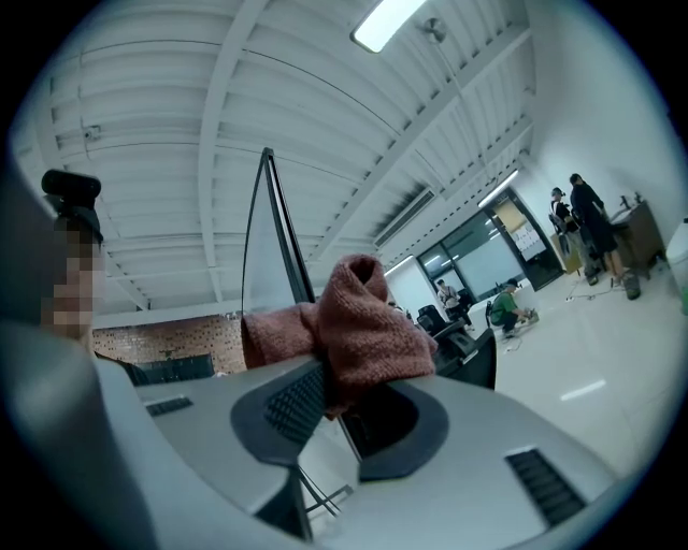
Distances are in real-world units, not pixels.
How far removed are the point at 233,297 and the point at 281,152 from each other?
2.841m

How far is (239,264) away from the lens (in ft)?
7.516

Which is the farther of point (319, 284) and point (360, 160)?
point (319, 284)

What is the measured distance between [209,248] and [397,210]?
287.0 cm

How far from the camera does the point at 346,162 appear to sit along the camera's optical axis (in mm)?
1505

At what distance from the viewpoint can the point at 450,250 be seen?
4149 millimetres

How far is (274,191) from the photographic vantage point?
0.641 ft

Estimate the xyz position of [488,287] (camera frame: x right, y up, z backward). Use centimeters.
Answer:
(384.5, -34.1, -340.2)

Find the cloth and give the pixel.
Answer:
(360,323)

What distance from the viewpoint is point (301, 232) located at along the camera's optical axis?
7.450ft

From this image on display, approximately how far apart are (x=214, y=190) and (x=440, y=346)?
1991 mm

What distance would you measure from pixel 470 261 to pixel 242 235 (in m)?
5.130

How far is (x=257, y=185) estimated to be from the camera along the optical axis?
28.3 centimetres

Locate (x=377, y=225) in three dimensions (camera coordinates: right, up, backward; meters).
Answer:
(0.659, 0.910, -2.877)

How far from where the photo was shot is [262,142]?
1011mm

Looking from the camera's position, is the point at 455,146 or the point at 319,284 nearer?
the point at 455,146

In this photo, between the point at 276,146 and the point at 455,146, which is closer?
the point at 276,146

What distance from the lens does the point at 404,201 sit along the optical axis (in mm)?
2510
